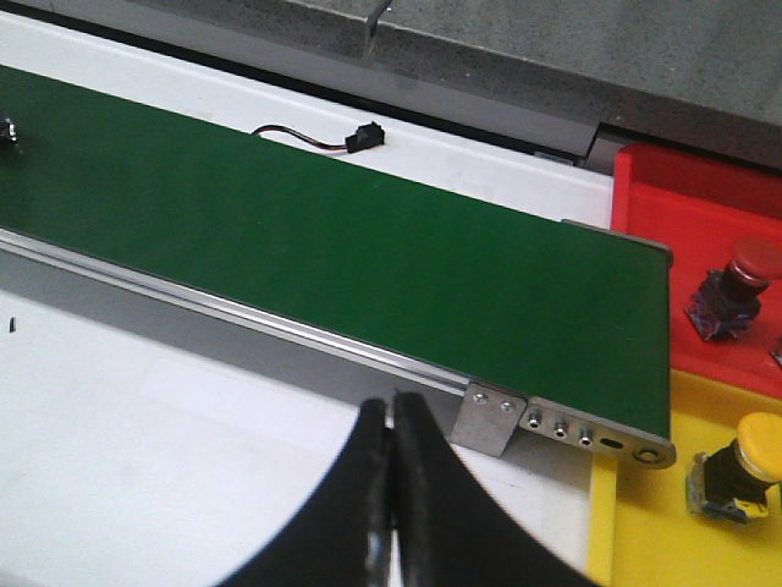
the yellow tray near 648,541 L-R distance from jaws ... right: 147mm
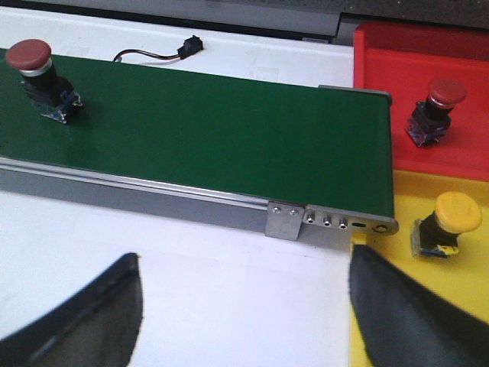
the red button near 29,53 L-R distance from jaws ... left: 188mm
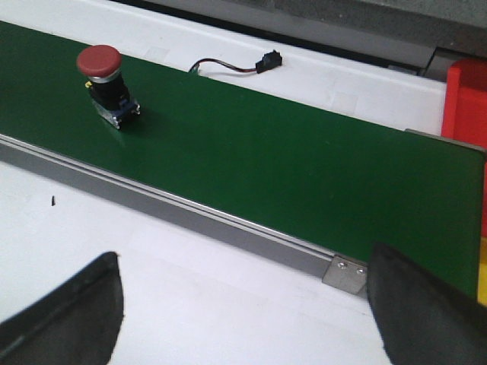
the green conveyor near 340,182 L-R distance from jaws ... right: 86mm
